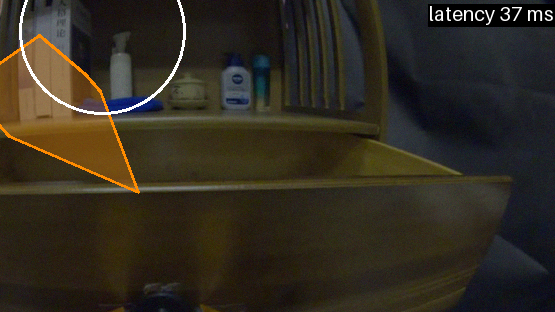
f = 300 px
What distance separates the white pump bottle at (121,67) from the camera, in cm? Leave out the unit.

50.6

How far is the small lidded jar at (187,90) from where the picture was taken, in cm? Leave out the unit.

53.3

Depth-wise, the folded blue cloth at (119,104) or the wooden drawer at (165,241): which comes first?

wooden drawer

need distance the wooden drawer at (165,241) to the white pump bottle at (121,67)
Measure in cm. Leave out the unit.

52.0

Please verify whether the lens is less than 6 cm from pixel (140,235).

no

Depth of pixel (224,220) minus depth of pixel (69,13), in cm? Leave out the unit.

-23.5

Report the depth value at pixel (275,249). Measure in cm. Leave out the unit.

13.7

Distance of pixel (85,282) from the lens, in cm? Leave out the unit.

10.6

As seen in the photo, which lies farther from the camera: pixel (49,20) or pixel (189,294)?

pixel (49,20)

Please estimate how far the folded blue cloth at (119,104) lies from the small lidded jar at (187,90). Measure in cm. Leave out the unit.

13.5

